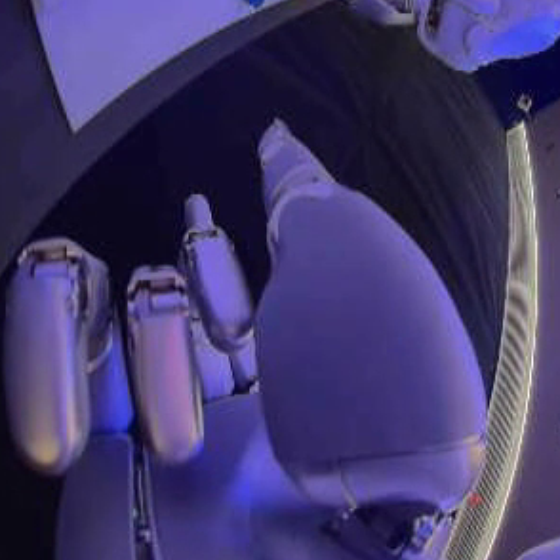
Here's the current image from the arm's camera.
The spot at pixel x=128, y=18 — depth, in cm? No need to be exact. About 13 centimeters.
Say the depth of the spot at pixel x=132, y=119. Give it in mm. About 246 millimeters.
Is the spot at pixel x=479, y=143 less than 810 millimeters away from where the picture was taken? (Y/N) N.
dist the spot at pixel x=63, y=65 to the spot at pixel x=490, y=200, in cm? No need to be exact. About 194 centimeters.
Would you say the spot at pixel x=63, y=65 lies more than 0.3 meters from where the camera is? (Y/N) N.
